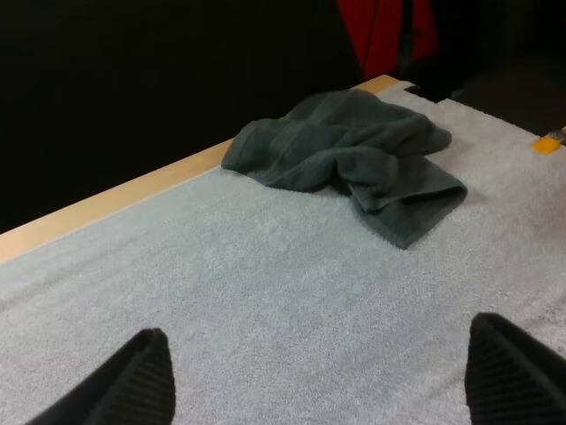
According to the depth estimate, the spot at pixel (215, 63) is 0.833 m from the camera.
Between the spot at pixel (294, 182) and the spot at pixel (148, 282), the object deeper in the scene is the spot at pixel (294, 182).
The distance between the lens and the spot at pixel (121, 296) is 0.504 m.
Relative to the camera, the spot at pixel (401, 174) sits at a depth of 0.620 m.
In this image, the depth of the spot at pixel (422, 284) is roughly 0.495 m.
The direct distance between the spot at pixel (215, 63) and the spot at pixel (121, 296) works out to 0.451 m.
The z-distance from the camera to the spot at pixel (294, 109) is 0.768 m.
